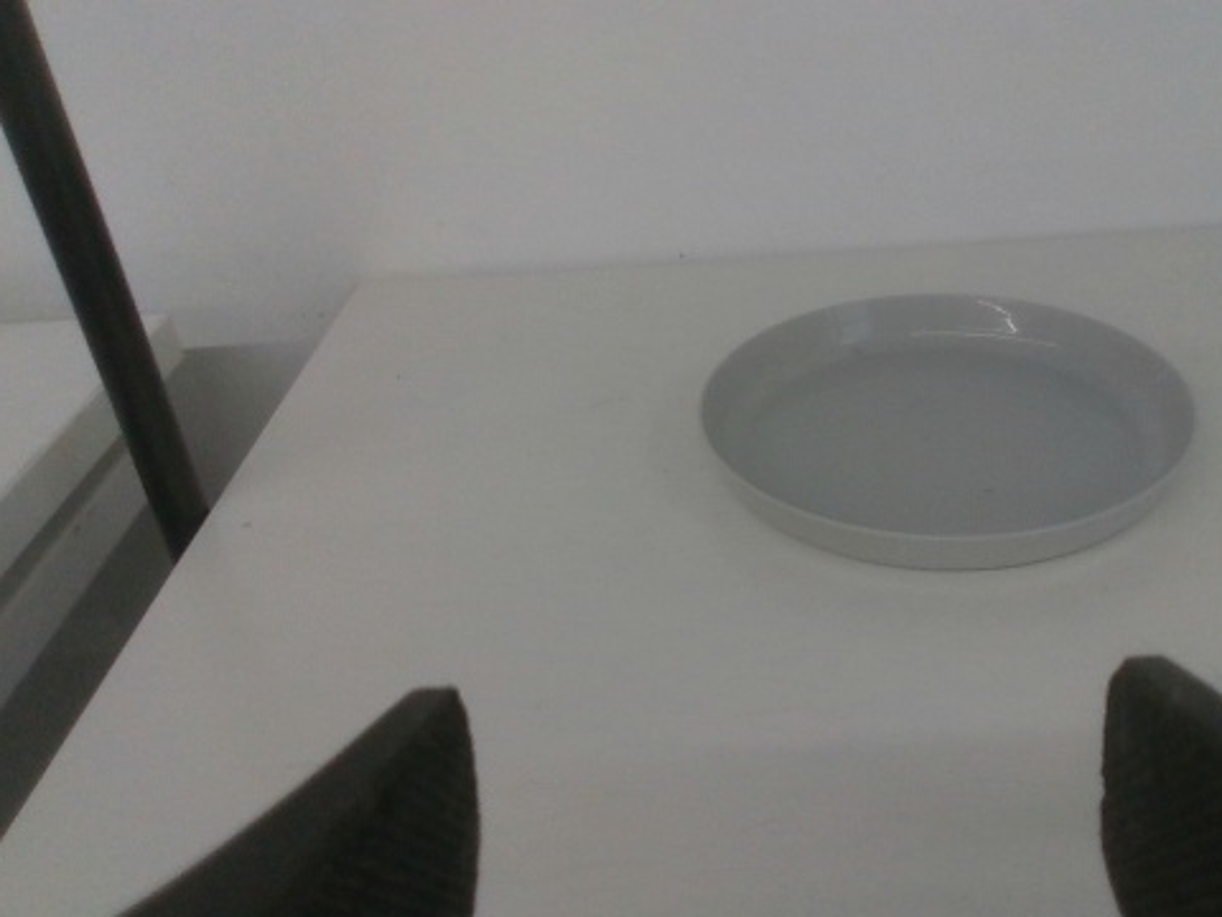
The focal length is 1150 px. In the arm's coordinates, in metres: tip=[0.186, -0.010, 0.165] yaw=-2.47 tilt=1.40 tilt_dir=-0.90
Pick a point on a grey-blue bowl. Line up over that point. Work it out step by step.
Grey-blue bowl: at (953, 424)
Spot straight below the gripper: below the image
Gap right in the image ~ 0.074 m
Gap up in the image ~ 0.322 m
Image right, in the arm's axes = (cos(yaw), sin(yaw)) = (cos(-2.47), sin(-2.47)) = (-0.783, -0.622)
Image up, in the arm's axes = (-sin(yaw), cos(yaw)) = (0.622, -0.783)
Move = gap right * image right + gap up * image up = 0.074 * (-0.783, -0.622) + 0.322 * (0.622, -0.783) = (0.142, -0.298) m
New position = tip + move = (0.186, -0.010) + (0.142, -0.298) = (0.328, -0.308) m
Length of the move = sqrt(0.142**2 + (-0.298)**2) = 0.330 m
Lined up already (within 0.02 m)? 0.330 >= 0.02, so no
